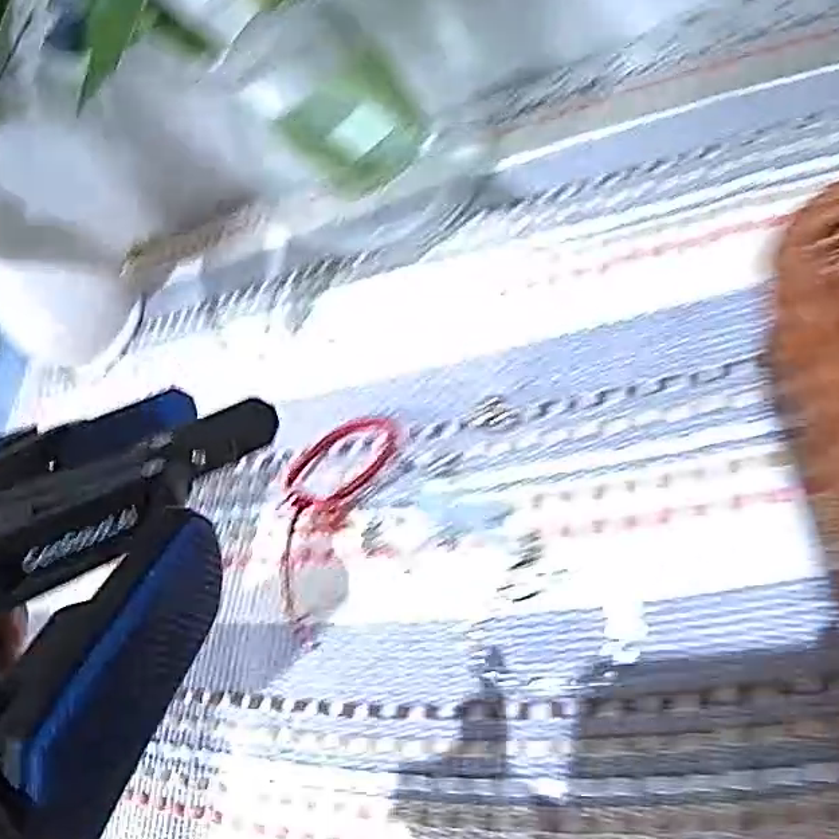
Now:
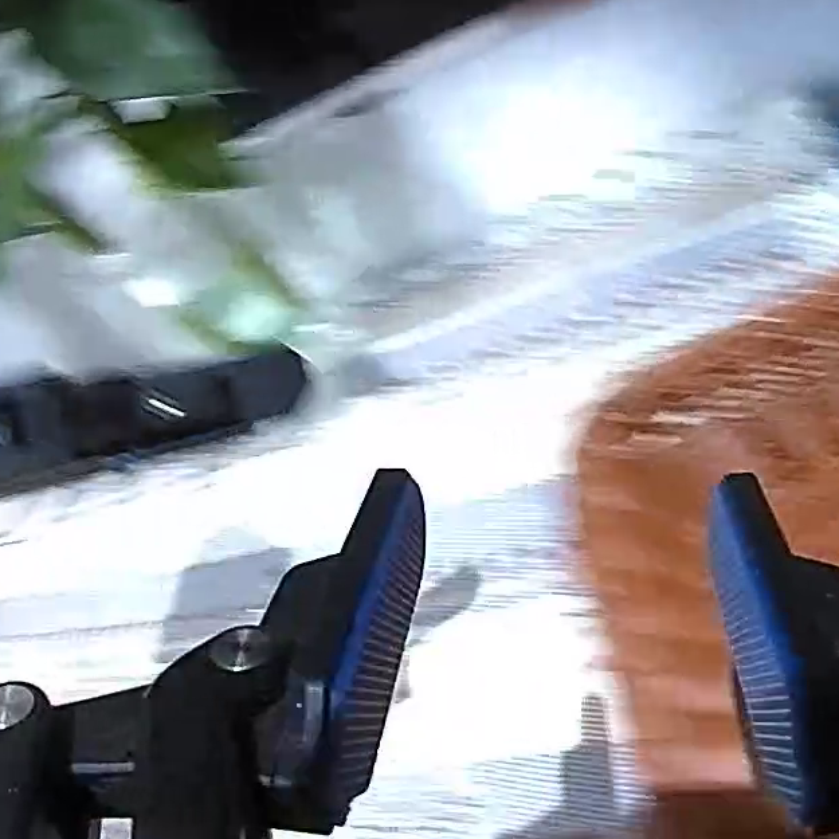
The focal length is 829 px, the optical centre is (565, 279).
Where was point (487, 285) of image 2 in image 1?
[624, 104]
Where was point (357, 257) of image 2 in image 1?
[480, 70]
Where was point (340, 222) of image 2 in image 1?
[461, 33]
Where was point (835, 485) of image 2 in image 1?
out of view
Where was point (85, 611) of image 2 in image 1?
hidden
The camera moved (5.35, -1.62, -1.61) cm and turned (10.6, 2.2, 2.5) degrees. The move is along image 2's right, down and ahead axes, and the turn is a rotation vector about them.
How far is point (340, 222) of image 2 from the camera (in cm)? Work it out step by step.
Match in image 1: (461, 33)
Lens distortion: too large to triangulate
Depth ≈ 49.5 cm
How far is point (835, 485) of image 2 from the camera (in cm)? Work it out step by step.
Match in image 1: out of view, so can't triangulate
Depth ≈ 26.9 cm
